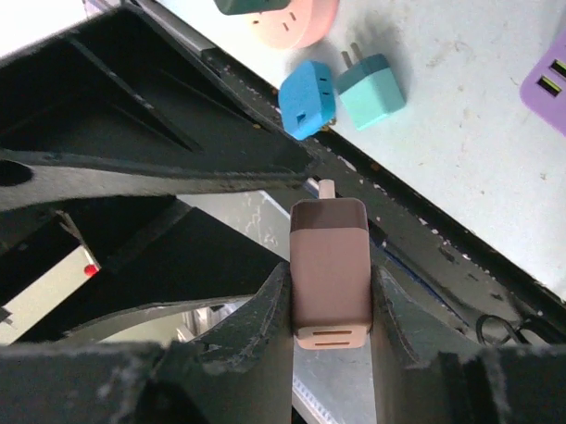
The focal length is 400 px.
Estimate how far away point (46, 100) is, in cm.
11.7
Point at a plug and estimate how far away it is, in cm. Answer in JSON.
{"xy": [366, 85], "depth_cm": 29.1}
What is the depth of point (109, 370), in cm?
3.3
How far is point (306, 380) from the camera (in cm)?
66.6
